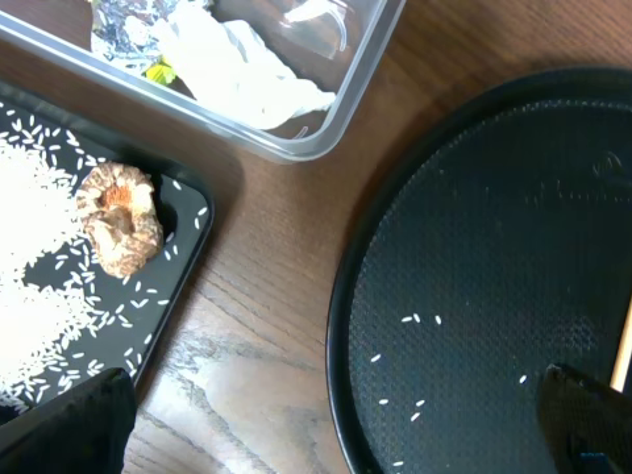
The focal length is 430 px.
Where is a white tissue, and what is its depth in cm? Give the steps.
Location: (242, 83)
Edges: (207, 108), (262, 41)
Size in the image = sqrt((262 - 207)^2 + (108 - 41)^2) = 87 px
True size ≈ 5.1 cm
Depth = focal length * true size / size in the image = 430 * 5.1 / 87 = 25.2 cm
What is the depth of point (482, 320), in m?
0.285
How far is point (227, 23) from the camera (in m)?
0.244
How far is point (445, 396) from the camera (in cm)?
28.2
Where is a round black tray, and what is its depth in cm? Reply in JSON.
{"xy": [497, 244], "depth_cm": 28.6}
